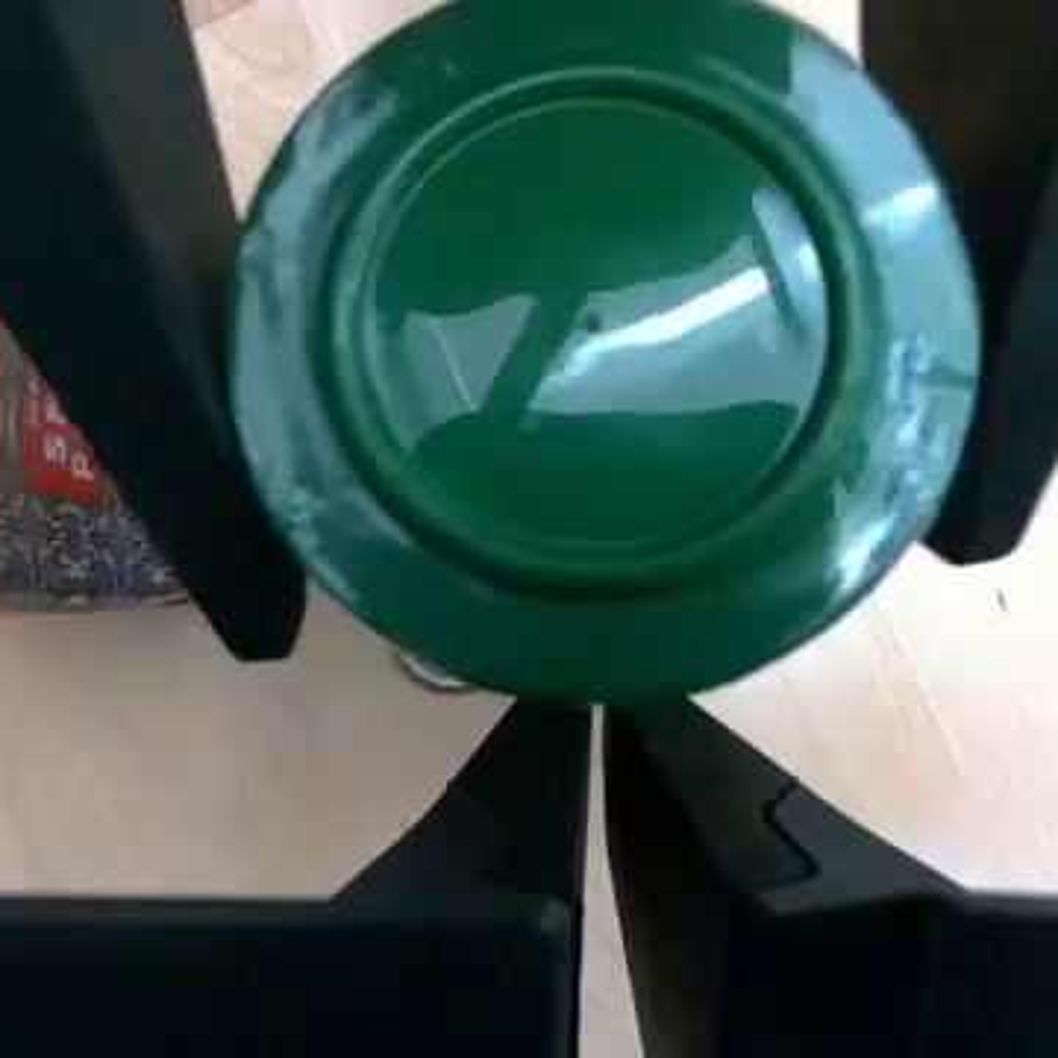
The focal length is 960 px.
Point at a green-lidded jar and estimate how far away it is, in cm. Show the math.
Position in the image: (606, 304)
Edges: (236, 352), (977, 352)
Size in the image = 977 - 236 = 741 px
Real size: about 4.4 cm
Distance from the camera = focal length * real size / size in the image = 960 * 4.4 / 741 = 5.7 cm
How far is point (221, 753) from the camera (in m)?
0.162
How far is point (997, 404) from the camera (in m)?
0.060
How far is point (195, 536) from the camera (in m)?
0.061
